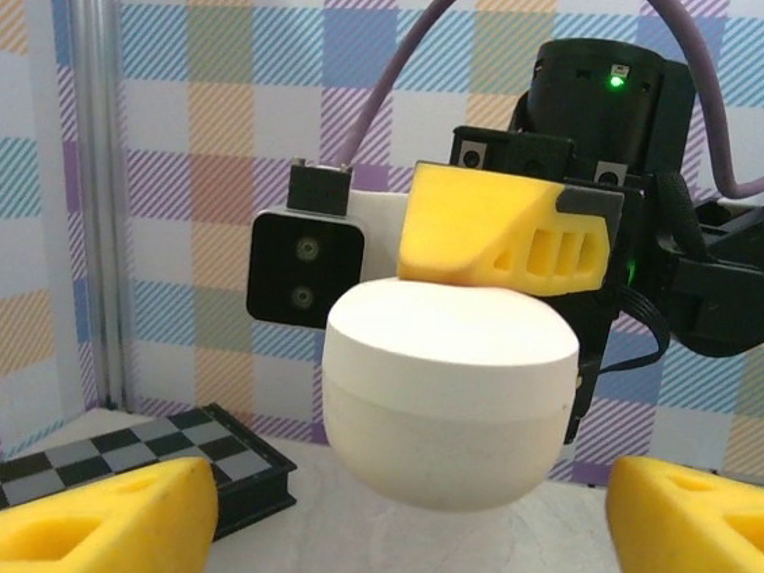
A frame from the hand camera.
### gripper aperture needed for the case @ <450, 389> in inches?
1.5 in

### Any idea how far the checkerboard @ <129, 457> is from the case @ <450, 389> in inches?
21.8 in

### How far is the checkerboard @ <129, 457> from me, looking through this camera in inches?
20.6 in

